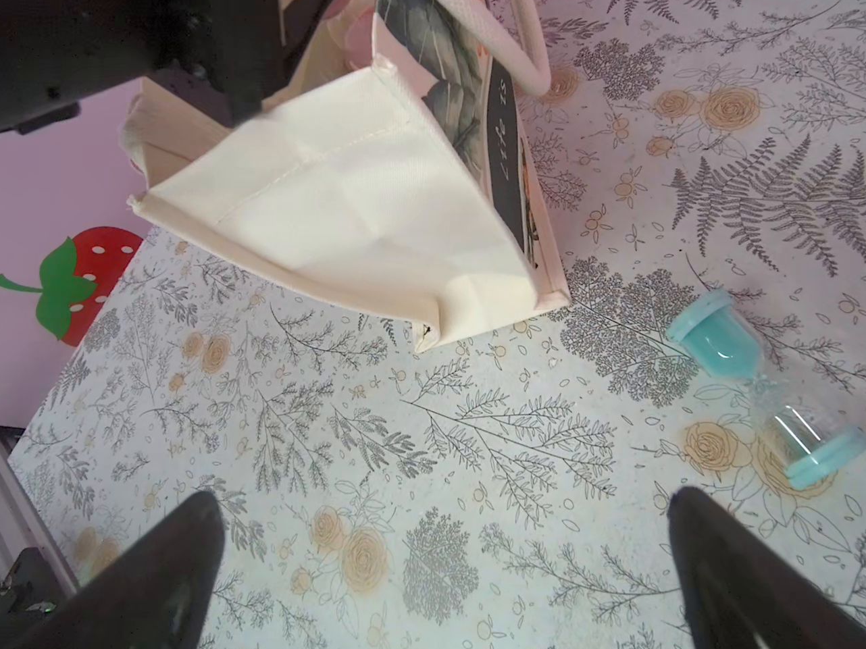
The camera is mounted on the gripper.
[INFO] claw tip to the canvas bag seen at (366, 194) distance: 0.14 m
